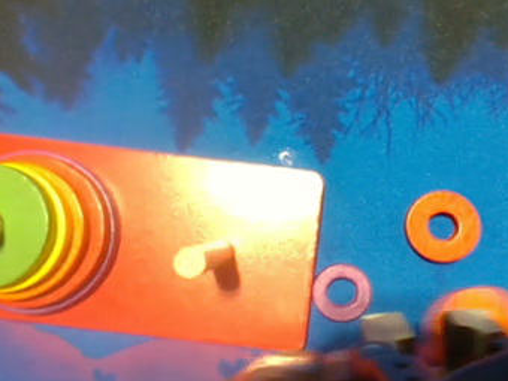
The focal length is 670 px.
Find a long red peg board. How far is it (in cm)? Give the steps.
Location: (190, 200)
Opposite edges: (52, 323), (73, 143)
Size in pixels = sqrt((73 - 52)^2 + (323 - 143)^2) = 181 px
Physical size ≈ 6.0 cm
Depth = focal length * physical size / size in pixels = 670 * 6.0 / 181 = 22.2 cm
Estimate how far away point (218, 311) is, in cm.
22.0
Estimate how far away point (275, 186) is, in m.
0.223
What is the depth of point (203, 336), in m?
0.220
